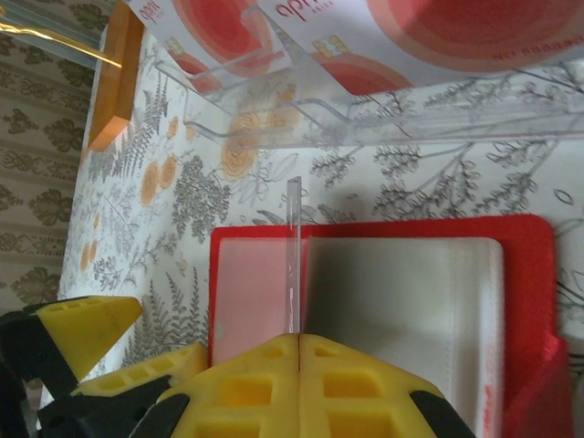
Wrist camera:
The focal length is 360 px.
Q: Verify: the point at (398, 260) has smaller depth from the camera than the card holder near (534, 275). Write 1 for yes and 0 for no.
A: 0
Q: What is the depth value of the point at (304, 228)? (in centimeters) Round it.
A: 15 cm
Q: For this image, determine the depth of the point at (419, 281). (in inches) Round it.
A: 4 in
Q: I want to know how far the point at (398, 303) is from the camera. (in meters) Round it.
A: 0.12 m
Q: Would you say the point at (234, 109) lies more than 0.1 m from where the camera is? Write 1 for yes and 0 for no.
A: 1
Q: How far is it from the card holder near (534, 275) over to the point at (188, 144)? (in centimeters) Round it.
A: 24 cm
